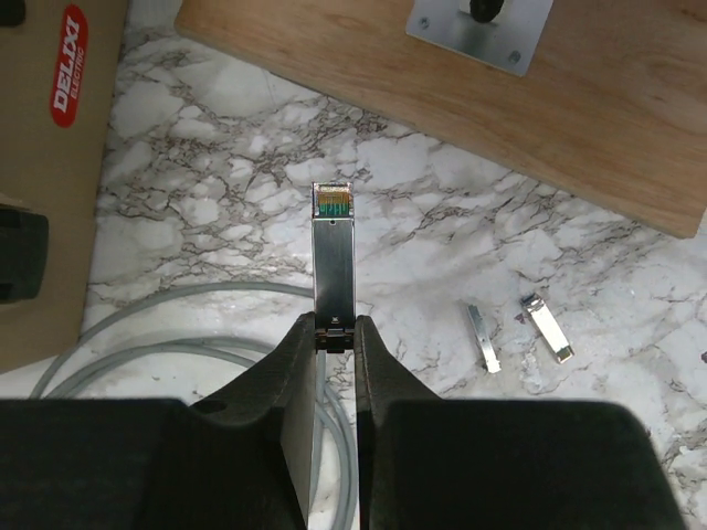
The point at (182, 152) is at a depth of 34.9 centimeters.
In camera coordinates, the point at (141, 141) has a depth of 34.9 centimeters.
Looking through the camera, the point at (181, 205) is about 34.8 centimeters away.
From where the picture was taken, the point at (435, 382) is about 34.5 centimeters away.
